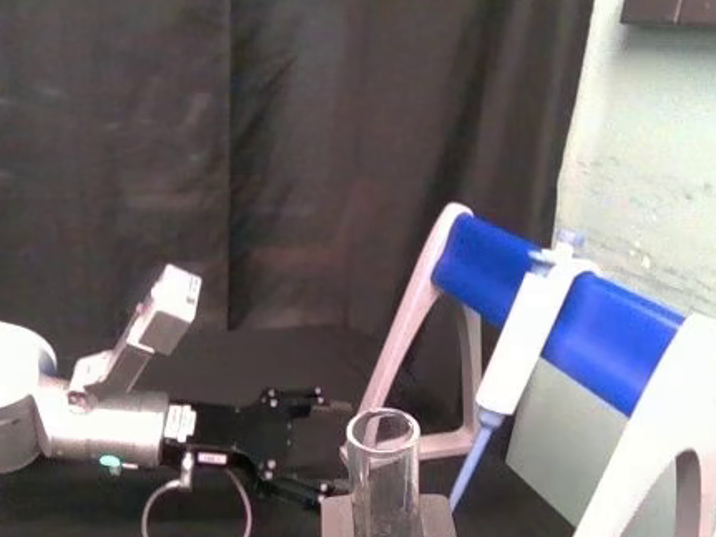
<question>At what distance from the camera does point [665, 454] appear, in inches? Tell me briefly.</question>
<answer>Along the camera's viewing axis, point [665, 454] is 15.1 inches out.</answer>
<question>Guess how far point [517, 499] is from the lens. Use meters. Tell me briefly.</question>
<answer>Seen from the camera, point [517, 499] lies at a depth of 0.650 meters.</answer>
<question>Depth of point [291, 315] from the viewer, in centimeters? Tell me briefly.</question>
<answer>The distance between the lens and point [291, 315] is 99.6 centimeters.</answer>
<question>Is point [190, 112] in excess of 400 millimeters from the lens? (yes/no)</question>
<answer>Yes</answer>
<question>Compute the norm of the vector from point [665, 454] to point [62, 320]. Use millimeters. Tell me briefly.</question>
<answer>Measured point to point, point [665, 454] and point [62, 320] are 740 millimeters apart.</answer>
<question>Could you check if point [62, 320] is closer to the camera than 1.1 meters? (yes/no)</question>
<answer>Yes</answer>
